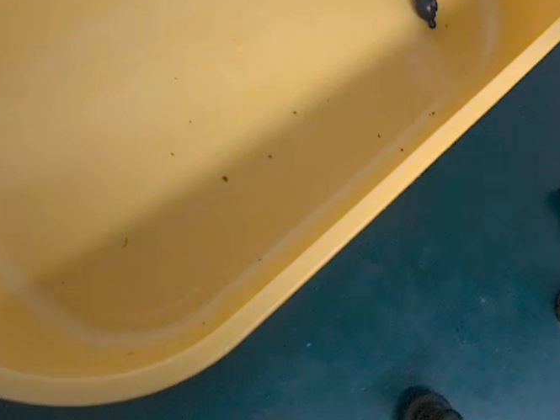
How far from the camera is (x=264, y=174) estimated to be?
22.1cm

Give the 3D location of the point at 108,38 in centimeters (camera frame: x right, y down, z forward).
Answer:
(-5.5, -5.5, 23.0)

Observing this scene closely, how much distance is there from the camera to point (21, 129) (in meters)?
0.219

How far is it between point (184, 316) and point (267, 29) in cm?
10.7

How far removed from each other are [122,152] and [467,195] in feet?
0.420

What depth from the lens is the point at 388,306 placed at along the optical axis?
0.702 ft

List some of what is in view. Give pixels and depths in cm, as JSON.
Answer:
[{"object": "storage box", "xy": [88, 123], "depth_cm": 22.1}]

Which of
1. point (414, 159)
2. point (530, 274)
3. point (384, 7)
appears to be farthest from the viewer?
point (384, 7)

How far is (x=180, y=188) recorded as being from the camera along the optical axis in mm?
217

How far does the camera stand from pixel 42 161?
216mm

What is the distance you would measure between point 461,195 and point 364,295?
0.191ft

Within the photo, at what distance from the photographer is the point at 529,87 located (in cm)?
24.6

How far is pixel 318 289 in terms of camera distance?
0.702ft

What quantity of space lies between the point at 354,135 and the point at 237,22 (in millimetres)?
58

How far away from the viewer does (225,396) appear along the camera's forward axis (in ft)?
0.663

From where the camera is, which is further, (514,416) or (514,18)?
(514,18)

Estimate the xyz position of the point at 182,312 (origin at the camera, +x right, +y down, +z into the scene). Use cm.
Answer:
(-3.0, 3.3, 20.4)

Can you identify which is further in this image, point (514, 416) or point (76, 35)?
point (76, 35)
